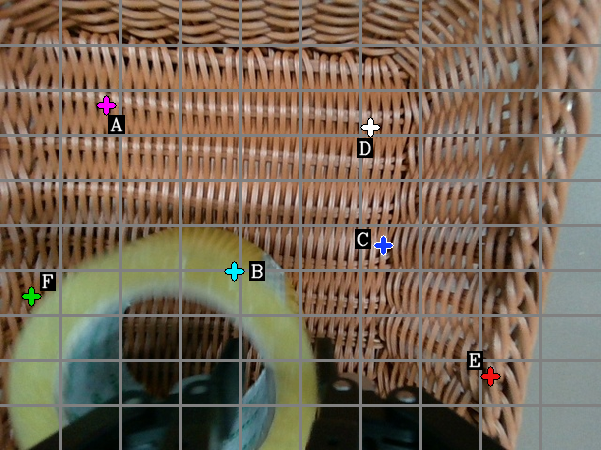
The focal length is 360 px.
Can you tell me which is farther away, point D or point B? point D
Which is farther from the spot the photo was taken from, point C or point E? point C
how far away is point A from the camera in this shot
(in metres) 0.160 m
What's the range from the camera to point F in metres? 0.167 m
